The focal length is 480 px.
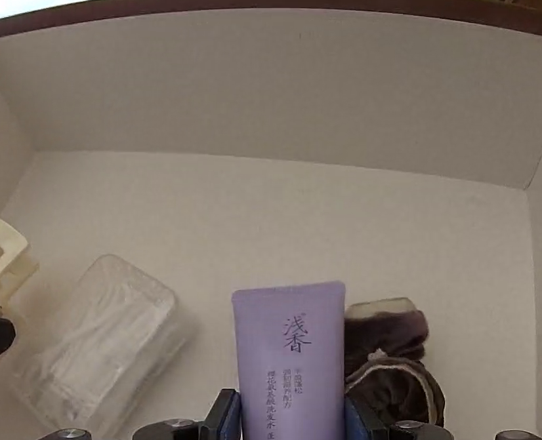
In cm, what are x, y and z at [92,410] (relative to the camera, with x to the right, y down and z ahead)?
(-7.6, 7.8, 18.6)

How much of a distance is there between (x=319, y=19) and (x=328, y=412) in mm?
161

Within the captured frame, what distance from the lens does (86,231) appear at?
27.4 cm

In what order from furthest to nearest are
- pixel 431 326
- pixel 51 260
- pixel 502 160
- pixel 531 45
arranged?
1. pixel 51 260
2. pixel 502 160
3. pixel 431 326
4. pixel 531 45

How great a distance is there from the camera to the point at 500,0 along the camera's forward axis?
334 mm

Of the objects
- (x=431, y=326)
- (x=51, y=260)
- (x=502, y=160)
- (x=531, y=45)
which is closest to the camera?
(x=531, y=45)

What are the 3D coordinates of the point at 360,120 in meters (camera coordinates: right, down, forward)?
(0.045, -0.051, 0.245)

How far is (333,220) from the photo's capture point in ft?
0.837

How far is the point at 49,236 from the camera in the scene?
27.6cm

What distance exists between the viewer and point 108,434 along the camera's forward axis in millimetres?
187

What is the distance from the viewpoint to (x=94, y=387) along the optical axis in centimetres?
19.2

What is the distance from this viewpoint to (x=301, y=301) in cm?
13.0

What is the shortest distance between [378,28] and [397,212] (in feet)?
0.323

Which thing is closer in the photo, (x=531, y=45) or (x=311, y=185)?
(x=531, y=45)

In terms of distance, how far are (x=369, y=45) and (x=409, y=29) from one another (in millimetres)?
20

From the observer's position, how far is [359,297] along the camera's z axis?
0.227 meters

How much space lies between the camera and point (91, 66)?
0.820ft

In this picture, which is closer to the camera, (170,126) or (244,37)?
(244,37)

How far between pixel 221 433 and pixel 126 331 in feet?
0.385

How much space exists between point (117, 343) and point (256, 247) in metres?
0.087

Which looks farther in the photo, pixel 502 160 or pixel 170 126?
pixel 170 126

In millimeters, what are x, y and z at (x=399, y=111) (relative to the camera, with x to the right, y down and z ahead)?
(62, -55, 234)

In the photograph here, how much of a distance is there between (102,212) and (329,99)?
145mm
